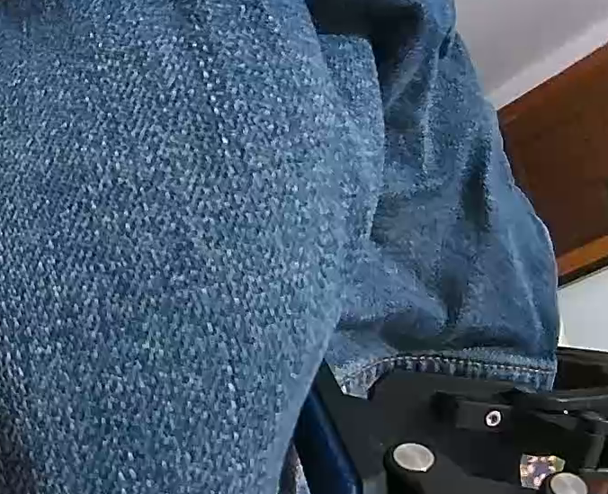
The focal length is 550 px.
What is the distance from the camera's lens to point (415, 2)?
9.6 cm

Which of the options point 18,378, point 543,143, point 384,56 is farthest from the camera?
point 543,143

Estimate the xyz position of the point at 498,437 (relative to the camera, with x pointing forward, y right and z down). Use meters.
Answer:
(0.150, 0.060, 0.055)

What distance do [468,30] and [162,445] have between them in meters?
2.257

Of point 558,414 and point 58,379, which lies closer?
point 58,379

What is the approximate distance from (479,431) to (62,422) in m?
0.125

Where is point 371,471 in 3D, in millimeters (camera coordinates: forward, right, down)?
(81, 12, 34)

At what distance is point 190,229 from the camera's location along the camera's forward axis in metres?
0.064

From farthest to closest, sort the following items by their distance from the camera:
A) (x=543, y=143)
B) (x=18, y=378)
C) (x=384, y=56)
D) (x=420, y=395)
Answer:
(x=543, y=143), (x=420, y=395), (x=384, y=56), (x=18, y=378)

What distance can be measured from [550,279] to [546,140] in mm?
2292

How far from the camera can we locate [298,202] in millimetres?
71

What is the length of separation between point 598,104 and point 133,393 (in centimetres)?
243.1

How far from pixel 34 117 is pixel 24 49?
0.039 feet

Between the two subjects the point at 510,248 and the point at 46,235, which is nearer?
the point at 46,235

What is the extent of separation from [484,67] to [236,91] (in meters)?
2.461

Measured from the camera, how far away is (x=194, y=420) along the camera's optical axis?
63mm

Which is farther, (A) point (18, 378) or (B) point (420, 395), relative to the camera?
(B) point (420, 395)

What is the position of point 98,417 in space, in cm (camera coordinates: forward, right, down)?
(5.8, -2.3, 2.0)

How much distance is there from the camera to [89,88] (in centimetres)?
6.5

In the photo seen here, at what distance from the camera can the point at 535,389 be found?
154 millimetres

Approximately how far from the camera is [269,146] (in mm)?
69

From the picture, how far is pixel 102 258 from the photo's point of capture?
61mm

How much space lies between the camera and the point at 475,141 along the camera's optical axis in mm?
139
